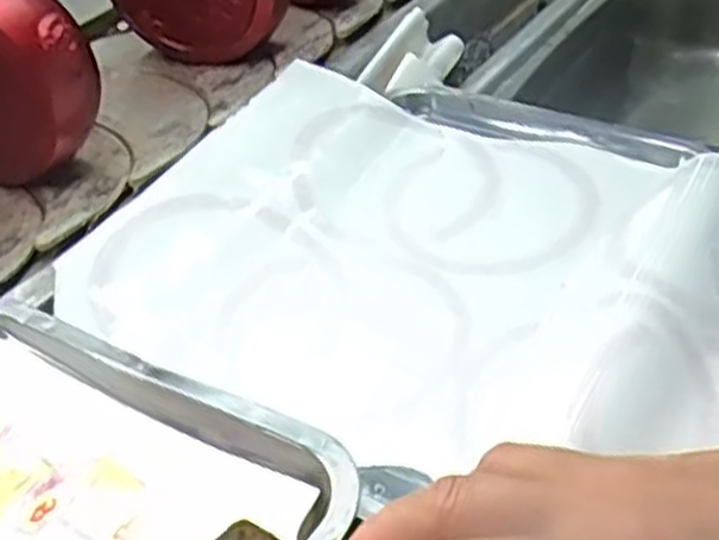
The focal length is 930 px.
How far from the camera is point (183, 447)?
15.93 inches

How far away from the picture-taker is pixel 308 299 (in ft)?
1.844

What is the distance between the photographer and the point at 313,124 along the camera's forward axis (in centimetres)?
64.8

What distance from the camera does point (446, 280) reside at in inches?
21.82

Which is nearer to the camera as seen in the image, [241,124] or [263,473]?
[263,473]

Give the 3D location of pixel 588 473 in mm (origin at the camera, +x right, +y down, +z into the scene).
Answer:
(60, 54, 243)

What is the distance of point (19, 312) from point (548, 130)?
14.12 inches

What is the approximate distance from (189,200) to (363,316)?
13.8 cm

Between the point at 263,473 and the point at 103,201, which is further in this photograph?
the point at 103,201

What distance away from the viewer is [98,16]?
0.823m

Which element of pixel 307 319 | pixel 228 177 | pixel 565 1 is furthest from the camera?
pixel 565 1

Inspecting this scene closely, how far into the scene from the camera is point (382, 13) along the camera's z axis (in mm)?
802

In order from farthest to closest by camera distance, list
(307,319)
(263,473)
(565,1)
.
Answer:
(565,1) → (307,319) → (263,473)

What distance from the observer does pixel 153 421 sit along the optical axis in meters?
0.419

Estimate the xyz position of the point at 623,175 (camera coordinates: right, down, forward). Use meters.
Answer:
(0.173, -0.062, 0.598)

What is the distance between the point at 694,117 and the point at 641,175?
0.395m

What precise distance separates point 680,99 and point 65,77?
2.000 feet

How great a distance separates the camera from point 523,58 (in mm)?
786

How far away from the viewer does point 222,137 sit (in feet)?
2.113

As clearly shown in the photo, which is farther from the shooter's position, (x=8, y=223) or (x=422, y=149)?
(x=422, y=149)

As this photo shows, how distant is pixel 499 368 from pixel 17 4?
13.77 inches

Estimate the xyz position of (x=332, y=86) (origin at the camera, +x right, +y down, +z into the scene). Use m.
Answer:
(-0.020, -0.135, 0.685)

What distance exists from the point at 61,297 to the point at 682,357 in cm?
33.4
